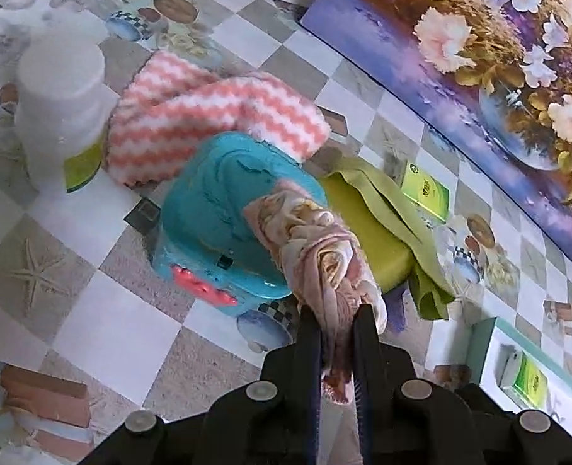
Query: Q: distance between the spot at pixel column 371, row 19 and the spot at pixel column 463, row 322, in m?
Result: 0.361 meters
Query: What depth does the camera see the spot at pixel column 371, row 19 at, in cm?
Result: 40.3 centimeters
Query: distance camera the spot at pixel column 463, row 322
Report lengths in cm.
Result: 35.8 centimeters
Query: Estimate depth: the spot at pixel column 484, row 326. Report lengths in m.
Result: 0.341 meters
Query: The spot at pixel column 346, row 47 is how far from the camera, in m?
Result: 0.433 meters
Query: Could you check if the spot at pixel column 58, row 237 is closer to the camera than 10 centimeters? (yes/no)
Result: no
